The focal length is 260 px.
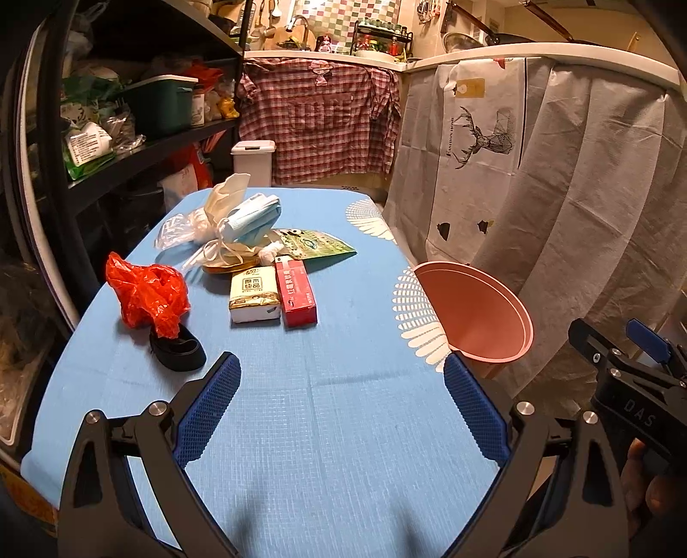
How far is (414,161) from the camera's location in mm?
995

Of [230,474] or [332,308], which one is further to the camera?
[332,308]

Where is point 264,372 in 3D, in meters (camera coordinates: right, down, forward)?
(-0.074, 0.086, 0.226)

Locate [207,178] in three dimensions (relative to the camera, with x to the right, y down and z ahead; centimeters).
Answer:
(-55.0, -40.5, 90.6)

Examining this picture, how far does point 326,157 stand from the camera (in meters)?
1.26

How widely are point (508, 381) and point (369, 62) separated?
1.42m

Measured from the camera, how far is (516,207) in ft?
1.47

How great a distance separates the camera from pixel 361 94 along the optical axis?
1080 millimetres

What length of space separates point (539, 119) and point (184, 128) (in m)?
0.91

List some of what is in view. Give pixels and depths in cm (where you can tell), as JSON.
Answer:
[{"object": "tissue pack", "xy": [253, 294], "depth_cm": 26.9}, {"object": "crumpled red bag", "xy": [145, 295], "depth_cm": 17.9}, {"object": "table", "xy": [335, 429], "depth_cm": 19.1}, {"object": "green packet", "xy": [315, 247], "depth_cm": 37.3}, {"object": "black band", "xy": [177, 347]}, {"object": "red box", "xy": [296, 291], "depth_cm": 28.5}]

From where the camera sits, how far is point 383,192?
1469mm

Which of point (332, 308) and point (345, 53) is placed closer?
point (332, 308)

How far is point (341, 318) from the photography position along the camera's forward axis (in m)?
0.30

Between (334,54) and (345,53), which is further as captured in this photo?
(345,53)

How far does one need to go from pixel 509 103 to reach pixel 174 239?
736 mm

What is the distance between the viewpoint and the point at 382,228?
0.49 m

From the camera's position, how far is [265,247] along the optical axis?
343 millimetres

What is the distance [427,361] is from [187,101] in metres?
0.85
